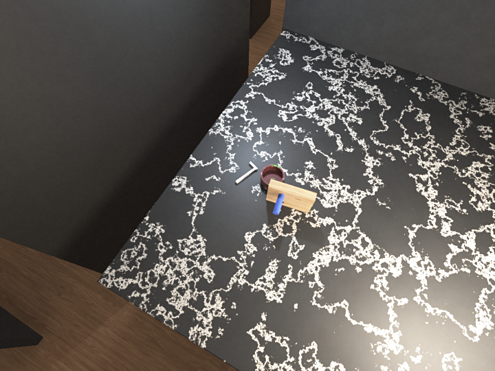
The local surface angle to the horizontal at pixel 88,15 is 90°.
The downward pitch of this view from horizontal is 63°.
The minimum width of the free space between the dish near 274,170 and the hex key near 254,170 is 1.9 cm.
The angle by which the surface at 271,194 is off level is 90°.
